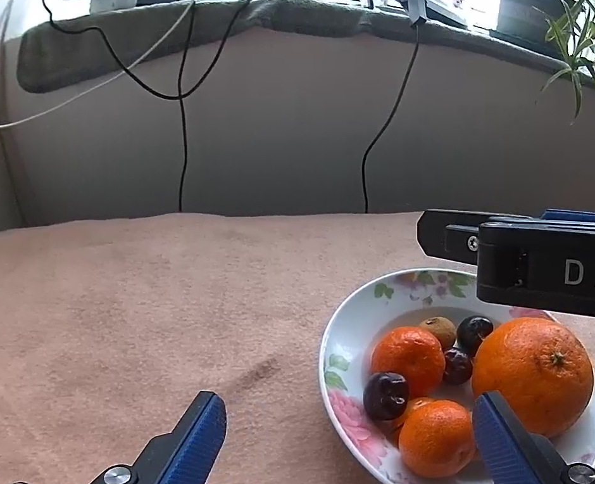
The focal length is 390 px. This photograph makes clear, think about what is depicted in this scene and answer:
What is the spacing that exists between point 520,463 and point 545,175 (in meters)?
0.606

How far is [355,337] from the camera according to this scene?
22.0 centimetres

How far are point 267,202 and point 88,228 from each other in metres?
0.235

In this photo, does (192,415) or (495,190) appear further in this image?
(495,190)

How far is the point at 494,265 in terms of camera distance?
8.5cm

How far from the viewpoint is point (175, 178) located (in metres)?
0.469

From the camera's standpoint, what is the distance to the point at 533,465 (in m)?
0.065

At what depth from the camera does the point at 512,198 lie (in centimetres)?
55.1

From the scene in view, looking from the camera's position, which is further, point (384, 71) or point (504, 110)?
point (504, 110)

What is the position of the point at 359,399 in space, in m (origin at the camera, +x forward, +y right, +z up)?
(0.189, 0.031, -0.082)

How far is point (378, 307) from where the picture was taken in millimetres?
240

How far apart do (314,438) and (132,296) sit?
0.165 metres

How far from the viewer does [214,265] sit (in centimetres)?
29.9

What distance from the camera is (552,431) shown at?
0.495 ft

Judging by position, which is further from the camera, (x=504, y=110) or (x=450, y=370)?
(x=504, y=110)

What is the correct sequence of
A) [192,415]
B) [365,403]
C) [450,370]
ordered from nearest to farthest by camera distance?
[192,415]
[365,403]
[450,370]

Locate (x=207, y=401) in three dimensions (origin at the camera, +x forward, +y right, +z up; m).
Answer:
(0.104, -0.027, -0.045)

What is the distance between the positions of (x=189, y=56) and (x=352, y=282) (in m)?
0.310

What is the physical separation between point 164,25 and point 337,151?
26.2 centimetres

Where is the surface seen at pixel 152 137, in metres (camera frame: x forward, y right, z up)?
(0.437, -0.176, 0.128)

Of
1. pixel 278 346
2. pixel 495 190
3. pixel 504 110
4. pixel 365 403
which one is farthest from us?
pixel 495 190

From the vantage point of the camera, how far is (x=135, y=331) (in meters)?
0.242

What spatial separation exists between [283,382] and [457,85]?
421mm
